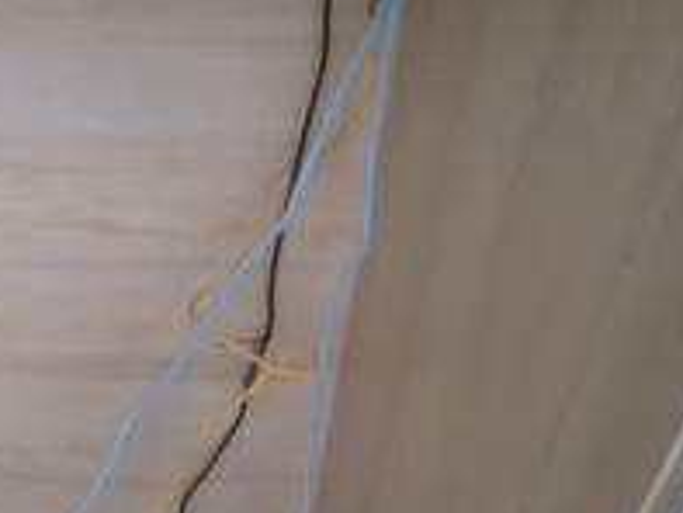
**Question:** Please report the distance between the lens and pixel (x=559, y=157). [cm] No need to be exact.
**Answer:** 53 cm

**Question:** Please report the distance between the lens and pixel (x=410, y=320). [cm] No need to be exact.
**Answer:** 76 cm

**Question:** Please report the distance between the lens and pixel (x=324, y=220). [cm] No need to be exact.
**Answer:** 88 cm

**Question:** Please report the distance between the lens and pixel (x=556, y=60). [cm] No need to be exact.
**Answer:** 53 cm

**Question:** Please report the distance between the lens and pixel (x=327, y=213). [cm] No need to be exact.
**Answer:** 87 cm

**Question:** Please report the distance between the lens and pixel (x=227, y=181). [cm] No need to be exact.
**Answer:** 85 cm

